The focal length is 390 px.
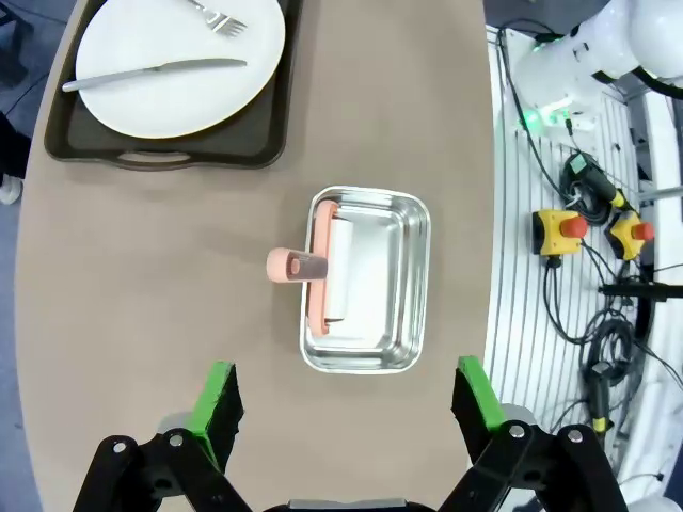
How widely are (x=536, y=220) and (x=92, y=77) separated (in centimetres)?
72.4

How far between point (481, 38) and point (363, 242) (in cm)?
36.0

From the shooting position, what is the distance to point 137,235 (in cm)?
38.7

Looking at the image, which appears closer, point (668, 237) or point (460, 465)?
point (460, 465)

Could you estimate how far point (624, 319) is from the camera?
0.696 m

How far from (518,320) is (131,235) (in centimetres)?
62.7

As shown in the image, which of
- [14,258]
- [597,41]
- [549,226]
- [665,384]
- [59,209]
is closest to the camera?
[59,209]

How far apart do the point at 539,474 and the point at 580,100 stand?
0.720 meters

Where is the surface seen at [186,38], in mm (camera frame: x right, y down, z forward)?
(-183, -263, 380)

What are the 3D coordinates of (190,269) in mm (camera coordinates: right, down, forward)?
(-163, 8, 399)

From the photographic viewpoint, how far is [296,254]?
27.2cm

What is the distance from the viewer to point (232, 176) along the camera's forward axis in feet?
1.343

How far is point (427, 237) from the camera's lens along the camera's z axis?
0.391 metres

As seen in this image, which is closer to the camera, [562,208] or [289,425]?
[289,425]

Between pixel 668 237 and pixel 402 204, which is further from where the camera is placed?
pixel 668 237

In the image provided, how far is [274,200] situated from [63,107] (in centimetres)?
28.9

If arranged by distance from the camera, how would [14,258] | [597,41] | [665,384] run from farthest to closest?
[14,258], [665,384], [597,41]

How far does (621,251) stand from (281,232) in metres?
0.725

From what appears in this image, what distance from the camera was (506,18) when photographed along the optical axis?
152.7 cm

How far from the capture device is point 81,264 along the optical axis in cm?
37.2

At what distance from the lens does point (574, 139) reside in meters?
0.676

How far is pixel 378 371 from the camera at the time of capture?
1.247 ft

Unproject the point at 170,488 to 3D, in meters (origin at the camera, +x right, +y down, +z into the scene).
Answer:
(-0.048, 0.064, 0.089)
